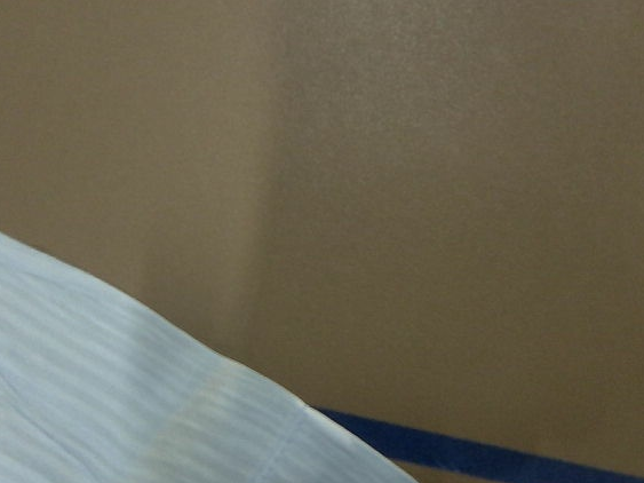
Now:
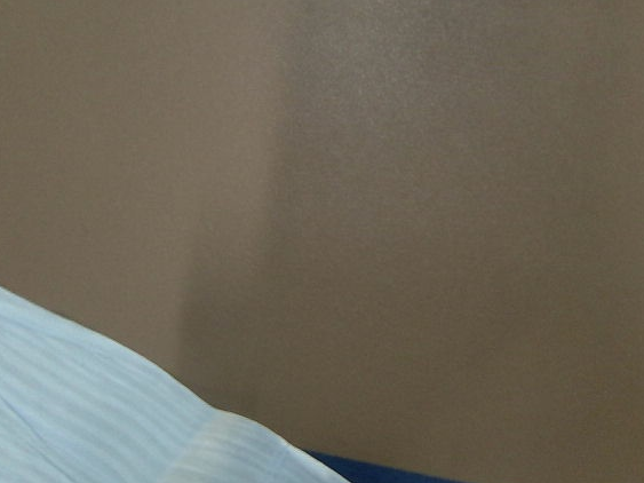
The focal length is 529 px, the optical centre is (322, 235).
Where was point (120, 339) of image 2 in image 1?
[107, 276]
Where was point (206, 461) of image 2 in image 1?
[208, 419]
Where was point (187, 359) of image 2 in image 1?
[185, 301]
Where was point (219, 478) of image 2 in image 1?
[223, 439]
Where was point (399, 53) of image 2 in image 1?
out of view
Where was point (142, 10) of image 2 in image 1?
out of view
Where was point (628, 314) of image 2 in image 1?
out of view
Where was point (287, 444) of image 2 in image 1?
[303, 400]
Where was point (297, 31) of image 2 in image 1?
out of view
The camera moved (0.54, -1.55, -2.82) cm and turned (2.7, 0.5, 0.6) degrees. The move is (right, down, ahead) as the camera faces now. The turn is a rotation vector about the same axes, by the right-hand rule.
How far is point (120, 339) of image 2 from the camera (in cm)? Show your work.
In image 1: (107, 276)
Lens distortion: small
Without the rotation = (107, 276) rotated by (-2.7, -0.5, -0.6) degrees = (101, 304)
Disparity in y = 304 - 339 = -35 px
Pixels from centre = 304 - 235 = 69 px
Depth = (focal length * move down - pixels from centre * move ahead) / disparity = (529 * (-1.55) - 69 * (-2.82)) / (-35) = (-819.95 - (-194.58)) / (-35) = -625.37 / (-35) = 17.9 cm
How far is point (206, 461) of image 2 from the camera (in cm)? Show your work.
In image 1: (208, 419)
Lens distortion: small
Without the rotation = (208, 419) rotated by (-2.7, -0.5, -0.6) degrees = (203, 449)
Disparity in y = 449 - 461 = -12 px
Pixels from centre = 449 - 235 = 214 px
Depth = (focal length * move down - pixels from centre * move ahead) / disparity = (529 * (-1.55) - 214 * (-2.82)) / (-12) = (-819.95 - (-603.48)) / (-12) = -216.47 / (-12) = 18.0 cm
